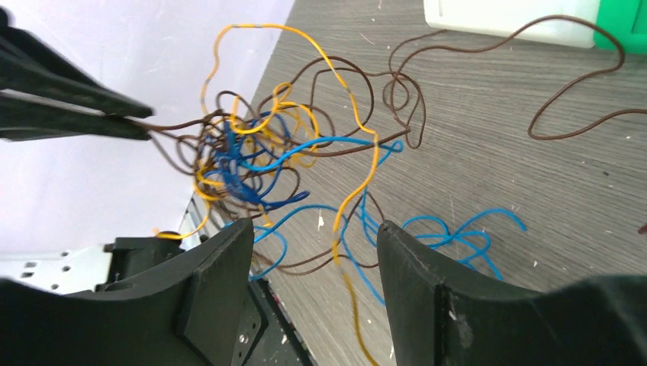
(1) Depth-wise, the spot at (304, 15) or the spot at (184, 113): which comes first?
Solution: That's the spot at (304, 15).
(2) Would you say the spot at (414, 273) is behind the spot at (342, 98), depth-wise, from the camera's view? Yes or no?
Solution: No.
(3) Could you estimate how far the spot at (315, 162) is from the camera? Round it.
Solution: It's roughly 15 inches from the lens.
